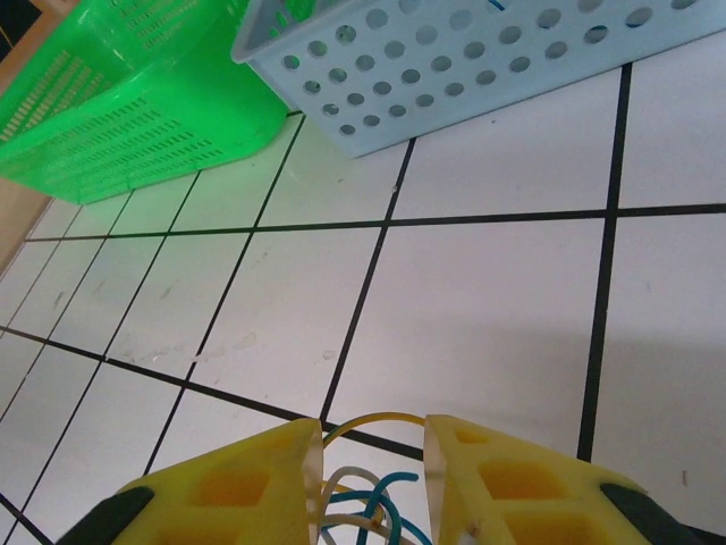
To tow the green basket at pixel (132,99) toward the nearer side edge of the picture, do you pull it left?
yes
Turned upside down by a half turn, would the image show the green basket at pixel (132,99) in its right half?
yes
